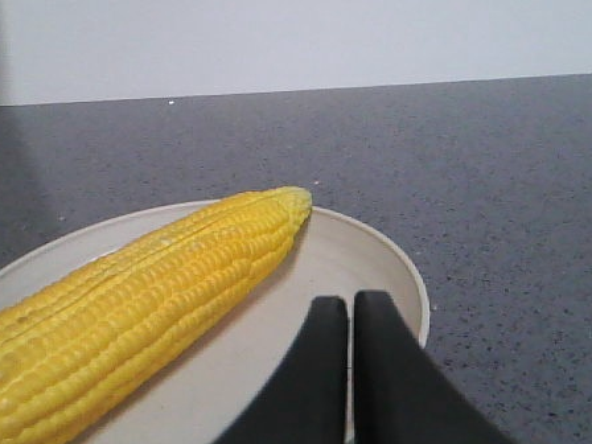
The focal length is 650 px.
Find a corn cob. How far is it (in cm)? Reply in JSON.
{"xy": [54, 360], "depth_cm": 21.7}
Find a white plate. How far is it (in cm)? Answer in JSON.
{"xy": [146, 439], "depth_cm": 22.7}
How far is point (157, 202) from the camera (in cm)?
40.8
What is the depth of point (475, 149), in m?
0.473
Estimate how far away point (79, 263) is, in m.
0.320
